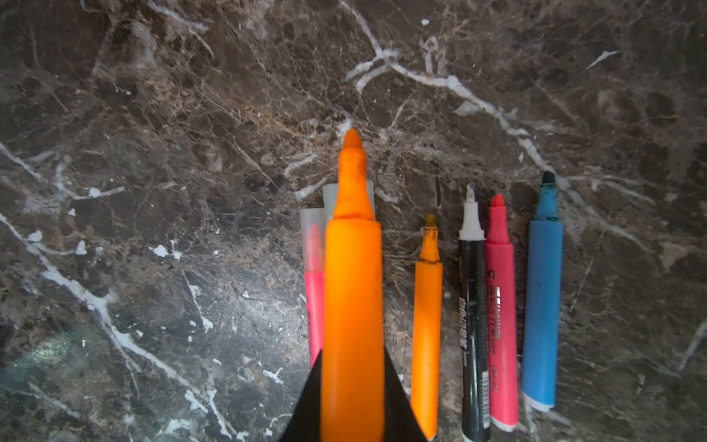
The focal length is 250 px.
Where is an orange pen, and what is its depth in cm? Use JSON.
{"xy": [352, 353], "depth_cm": 5.9}
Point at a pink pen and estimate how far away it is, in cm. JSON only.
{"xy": [499, 247], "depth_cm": 13.5}
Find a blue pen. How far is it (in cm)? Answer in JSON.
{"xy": [546, 226], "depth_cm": 13.3}
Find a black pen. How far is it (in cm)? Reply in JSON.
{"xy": [472, 243], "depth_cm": 13.6}
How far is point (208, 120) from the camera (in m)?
0.17
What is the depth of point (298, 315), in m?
0.16
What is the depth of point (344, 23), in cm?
15.5
